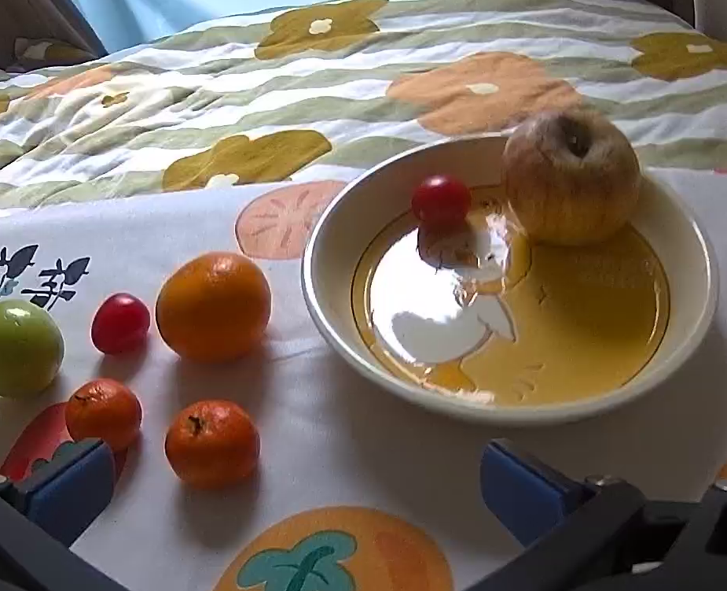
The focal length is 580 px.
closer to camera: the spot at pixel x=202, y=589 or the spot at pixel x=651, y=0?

The spot at pixel x=202, y=589.

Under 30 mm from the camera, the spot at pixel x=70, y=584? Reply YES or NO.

NO.

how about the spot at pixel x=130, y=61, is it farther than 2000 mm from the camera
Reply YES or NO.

NO.

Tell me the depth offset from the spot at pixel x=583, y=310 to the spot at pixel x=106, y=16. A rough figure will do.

1256 mm.

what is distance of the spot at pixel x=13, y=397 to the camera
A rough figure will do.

276 mm.

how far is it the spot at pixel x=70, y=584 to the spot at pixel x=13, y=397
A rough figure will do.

267 mm.

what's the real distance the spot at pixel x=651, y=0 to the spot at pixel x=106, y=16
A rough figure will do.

1547 mm.

